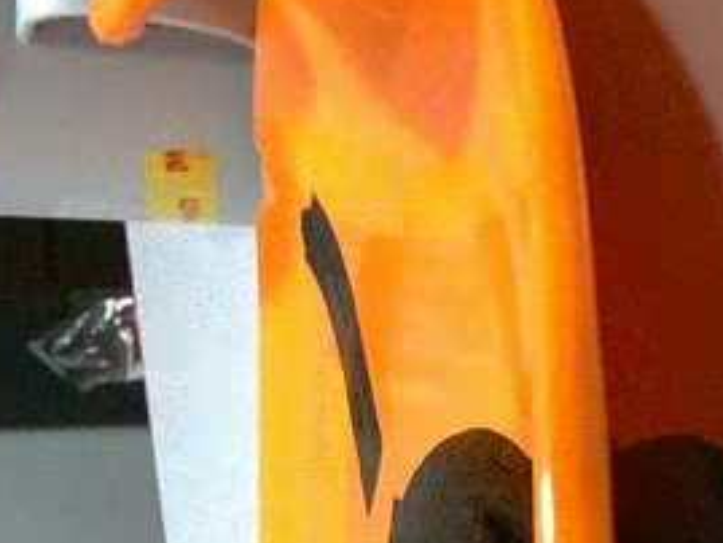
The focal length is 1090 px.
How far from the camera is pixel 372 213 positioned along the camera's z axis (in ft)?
0.54

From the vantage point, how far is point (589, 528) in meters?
0.06

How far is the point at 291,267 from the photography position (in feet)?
0.71

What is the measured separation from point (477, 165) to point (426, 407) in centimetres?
3.7

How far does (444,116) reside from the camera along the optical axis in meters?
0.13

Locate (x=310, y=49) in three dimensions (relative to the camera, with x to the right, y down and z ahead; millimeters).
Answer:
(-8, -35, 181)

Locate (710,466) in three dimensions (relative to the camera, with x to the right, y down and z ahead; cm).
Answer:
(2.4, 1.4, 7.4)

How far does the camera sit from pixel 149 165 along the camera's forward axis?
0.29m

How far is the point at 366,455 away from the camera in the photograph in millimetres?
173

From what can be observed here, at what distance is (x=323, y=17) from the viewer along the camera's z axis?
0.563 feet

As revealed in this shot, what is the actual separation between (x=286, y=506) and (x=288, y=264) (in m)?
0.05

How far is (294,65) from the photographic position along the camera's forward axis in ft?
0.63

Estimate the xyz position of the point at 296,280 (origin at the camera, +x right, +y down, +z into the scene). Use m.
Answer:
(-0.012, 0.002, 0.214)

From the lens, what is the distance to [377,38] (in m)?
0.15
